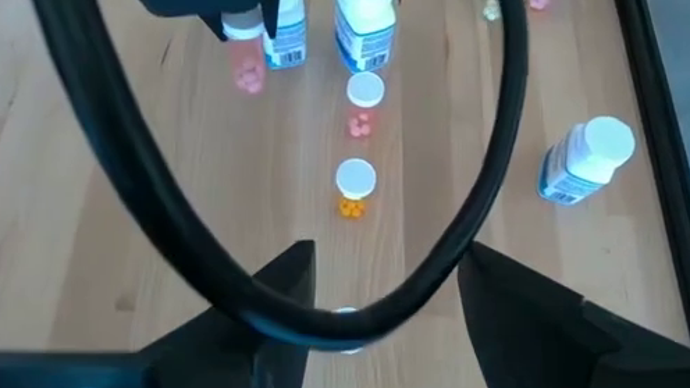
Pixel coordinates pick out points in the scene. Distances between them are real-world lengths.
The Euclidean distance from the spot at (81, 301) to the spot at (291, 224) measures 189 mm.
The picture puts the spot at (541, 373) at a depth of 72 mm.
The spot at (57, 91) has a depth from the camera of 434 mm.
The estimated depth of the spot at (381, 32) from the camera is 356 mm.
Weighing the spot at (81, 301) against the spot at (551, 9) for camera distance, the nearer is the spot at (81, 301).
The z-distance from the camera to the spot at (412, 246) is 395 mm.
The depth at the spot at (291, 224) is 353 mm.
